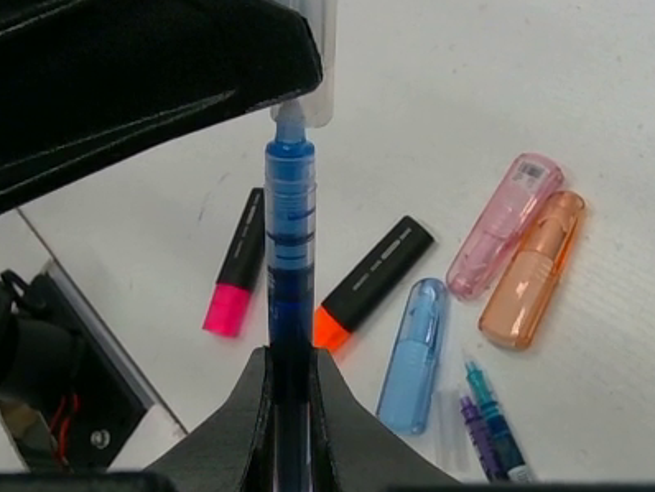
point x=4, y=413 z distance from camera	21 inches
point x=117, y=415 range from camera	18 inches
camera-to-point x=60, y=81 distance	4 inches
